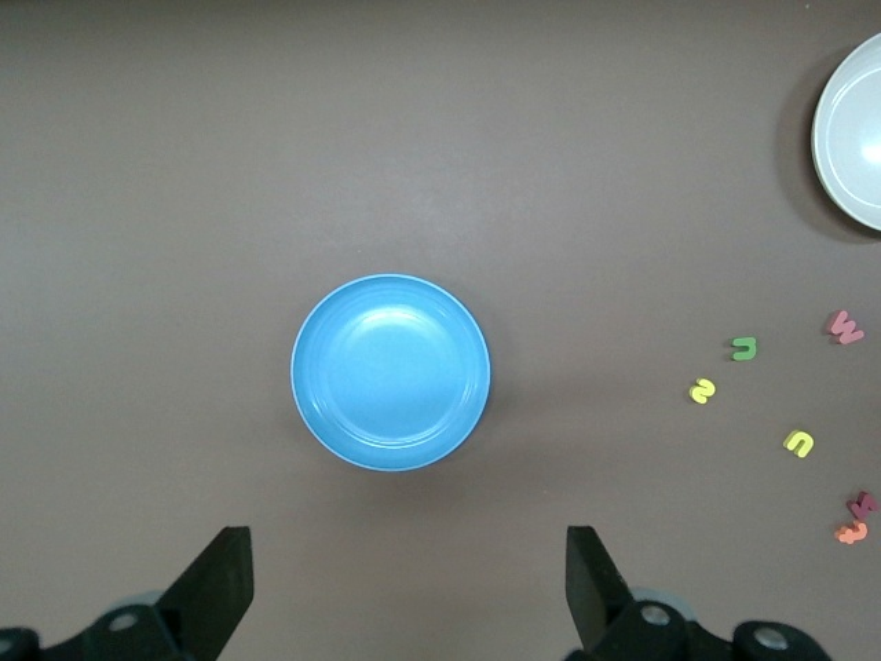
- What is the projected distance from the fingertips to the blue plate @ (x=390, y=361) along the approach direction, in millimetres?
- 383 millimetres
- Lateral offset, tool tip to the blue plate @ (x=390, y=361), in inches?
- 1.8 inches left
